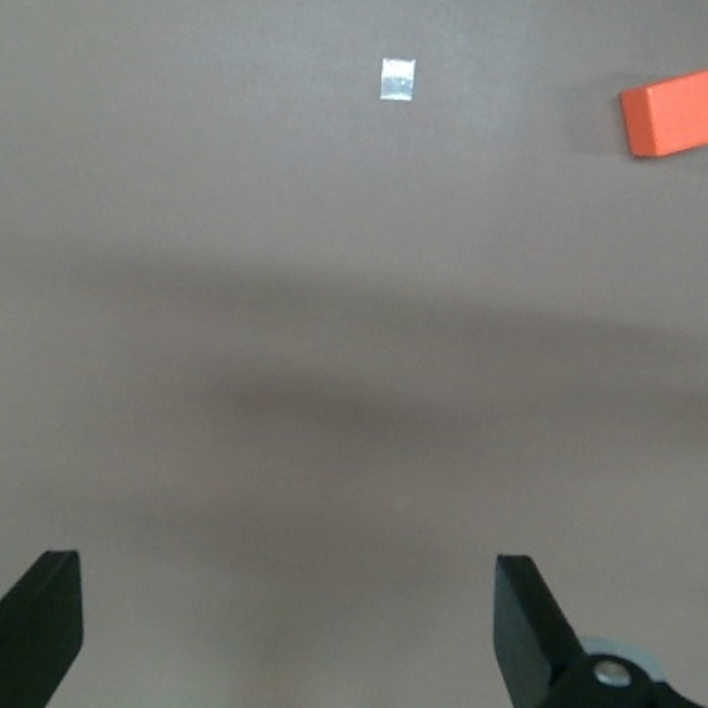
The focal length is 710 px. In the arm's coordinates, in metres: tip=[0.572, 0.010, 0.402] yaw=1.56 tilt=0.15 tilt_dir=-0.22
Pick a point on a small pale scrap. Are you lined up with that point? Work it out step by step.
Small pale scrap: at (394, 69)
Spot straight below the gripper: (337, 261)
Gap right in the picture ≈ 0.046 m
Gap up in the picture ≈ 0.145 m
Picture right, in the arm's axes = (cos(yaw), sin(yaw)) = (cos(1.56), sin(1.56)) = (0.011, 1.000)
Picture up, in the arm's axes = (-sin(yaw), cos(yaw)) = (-1.000, 0.011)
Move = gap right × picture right + gap up × picture up = 0.046 × (0.011, 1.000) + 0.145 × (-1.000, 0.011) = (-0.144, 0.048) m
Target = tip + move = (0.572, 0.010) + (-0.144, 0.048) = (0.428, 0.058) m
Distance to move = √((-0.144)² + 0.048²) = 0.152 m
Lined up (within 0.02 m)? 0.152 ≥ 0.02, so no
